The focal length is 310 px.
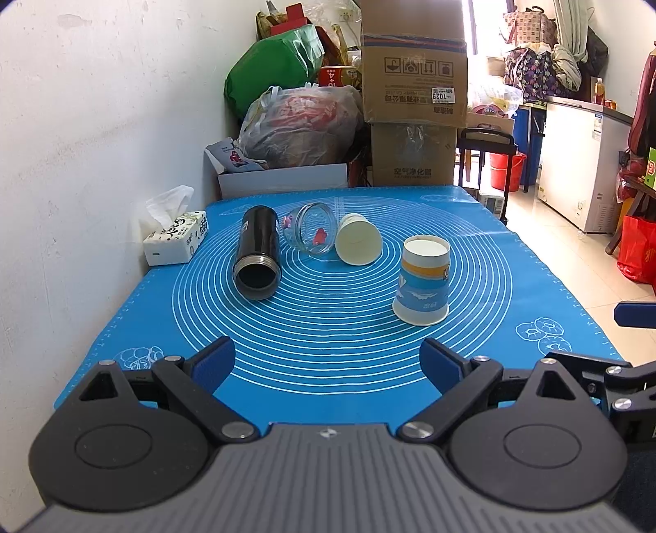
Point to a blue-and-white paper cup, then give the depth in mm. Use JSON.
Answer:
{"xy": [422, 281], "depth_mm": 315}

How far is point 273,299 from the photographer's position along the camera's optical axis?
1.316ft

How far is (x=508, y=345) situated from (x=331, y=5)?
2036mm

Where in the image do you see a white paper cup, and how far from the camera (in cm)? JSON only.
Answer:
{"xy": [359, 239], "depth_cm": 44.3}

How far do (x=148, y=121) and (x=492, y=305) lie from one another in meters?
0.68

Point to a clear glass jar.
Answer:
(310, 230)

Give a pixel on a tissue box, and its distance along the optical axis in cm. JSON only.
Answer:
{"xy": [176, 238], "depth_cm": 48.1}

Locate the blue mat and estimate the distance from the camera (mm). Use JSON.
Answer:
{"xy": [328, 353], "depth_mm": 314}

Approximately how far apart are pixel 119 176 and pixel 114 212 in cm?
6.5

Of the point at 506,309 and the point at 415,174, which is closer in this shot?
the point at 506,309

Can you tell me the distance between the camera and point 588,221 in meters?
1.44

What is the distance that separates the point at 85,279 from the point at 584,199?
2.34 m

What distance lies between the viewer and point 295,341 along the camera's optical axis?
33.3 cm

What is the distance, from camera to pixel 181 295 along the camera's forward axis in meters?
0.42

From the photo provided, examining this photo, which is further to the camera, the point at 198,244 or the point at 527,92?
the point at 527,92

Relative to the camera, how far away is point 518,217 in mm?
1713

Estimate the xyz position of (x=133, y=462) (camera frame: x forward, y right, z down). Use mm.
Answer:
(42, -39, 39)

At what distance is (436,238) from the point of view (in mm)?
331

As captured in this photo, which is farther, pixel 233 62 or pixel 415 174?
pixel 233 62

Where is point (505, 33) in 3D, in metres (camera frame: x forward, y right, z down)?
(1.874, 1.659, -2.209)

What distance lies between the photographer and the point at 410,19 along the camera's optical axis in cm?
52.9

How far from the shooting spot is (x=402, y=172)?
2.709 feet

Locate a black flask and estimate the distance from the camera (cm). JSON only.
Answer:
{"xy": [258, 252], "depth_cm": 38.8}
